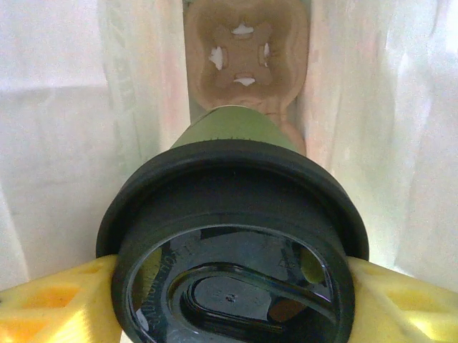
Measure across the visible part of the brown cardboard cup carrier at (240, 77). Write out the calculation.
Actual size ≈ 12.0 cm
Edges: (187, 77), (305, 77)
Size in the image = 305 - 187 = 118 px
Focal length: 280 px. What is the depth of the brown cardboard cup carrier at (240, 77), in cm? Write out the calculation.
Depth = focal length * actual size / size in the image = 280 * 12.0 / 118 = 28.5 cm
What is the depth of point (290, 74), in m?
0.285
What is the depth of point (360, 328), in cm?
7.4
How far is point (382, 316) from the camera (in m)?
0.064
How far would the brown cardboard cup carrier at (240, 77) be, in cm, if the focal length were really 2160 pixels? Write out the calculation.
Depth = focal length * actual size / size in the image = 2160 * 12.0 / 118 = 219.7 cm
